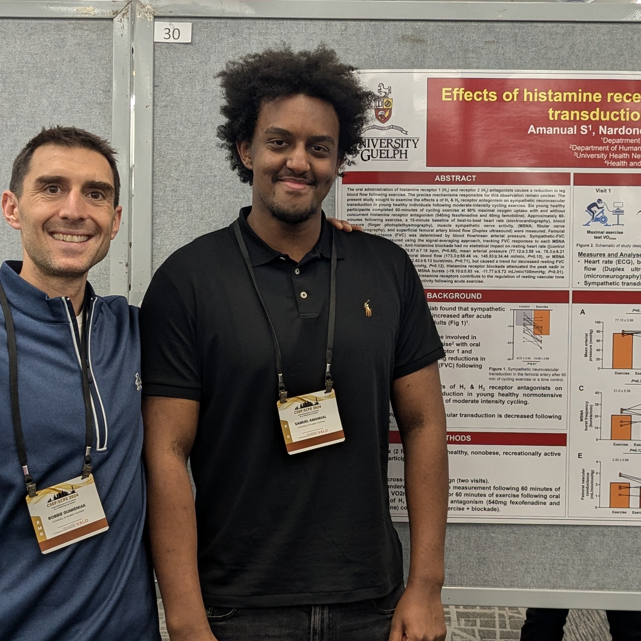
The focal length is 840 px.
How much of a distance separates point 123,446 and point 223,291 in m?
0.26

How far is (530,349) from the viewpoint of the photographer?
151 cm

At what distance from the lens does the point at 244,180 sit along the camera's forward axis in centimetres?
143

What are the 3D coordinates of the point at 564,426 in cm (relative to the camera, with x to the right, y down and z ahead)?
(44, 19, 151)

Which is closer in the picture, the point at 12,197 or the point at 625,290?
the point at 12,197

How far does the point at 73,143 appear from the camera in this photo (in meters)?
1.22

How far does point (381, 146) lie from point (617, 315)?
0.52 metres

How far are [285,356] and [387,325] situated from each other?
0.56 feet

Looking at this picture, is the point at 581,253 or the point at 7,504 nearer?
the point at 7,504

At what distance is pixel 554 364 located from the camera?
59.4 inches

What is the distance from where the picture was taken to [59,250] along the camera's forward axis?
1177mm

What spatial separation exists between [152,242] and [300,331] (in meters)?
0.43

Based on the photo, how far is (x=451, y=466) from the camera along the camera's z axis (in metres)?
1.53

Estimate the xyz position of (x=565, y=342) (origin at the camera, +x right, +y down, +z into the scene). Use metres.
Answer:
(0.44, 0.04, 1.51)

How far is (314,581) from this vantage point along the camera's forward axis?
1236mm

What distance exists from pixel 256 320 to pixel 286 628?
0.45 metres

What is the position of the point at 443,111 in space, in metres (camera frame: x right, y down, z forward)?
(0.22, -0.38, 1.51)

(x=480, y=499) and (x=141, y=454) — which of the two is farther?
(x=480, y=499)

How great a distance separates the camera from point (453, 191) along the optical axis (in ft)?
4.97

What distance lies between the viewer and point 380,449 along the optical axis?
1.30m

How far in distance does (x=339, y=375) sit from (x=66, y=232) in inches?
17.1
